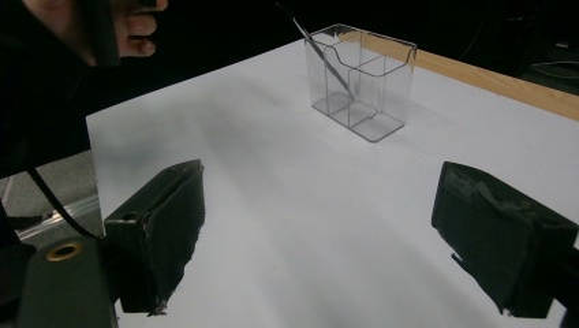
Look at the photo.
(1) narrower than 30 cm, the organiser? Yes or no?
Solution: Yes
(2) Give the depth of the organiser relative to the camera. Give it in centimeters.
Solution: 37.9 cm
